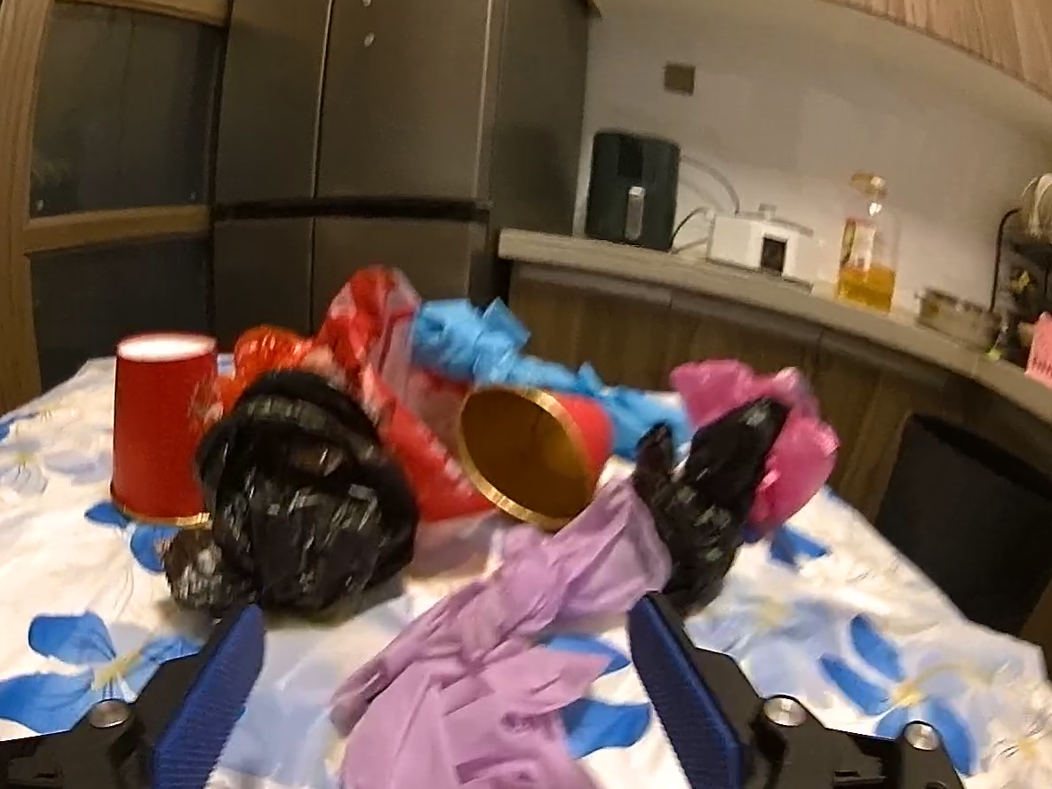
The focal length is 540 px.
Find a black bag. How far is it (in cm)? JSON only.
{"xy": [295, 510], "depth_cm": 18.9}
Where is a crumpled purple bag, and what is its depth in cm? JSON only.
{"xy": [480, 734], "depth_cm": 12.8}
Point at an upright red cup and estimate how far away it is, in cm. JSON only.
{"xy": [160, 423], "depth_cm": 23.1}
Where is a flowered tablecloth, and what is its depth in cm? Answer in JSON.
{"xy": [9, 609], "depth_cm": 16.7}
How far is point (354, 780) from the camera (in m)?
0.12
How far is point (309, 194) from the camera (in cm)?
101.0
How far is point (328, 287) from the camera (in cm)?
107.0
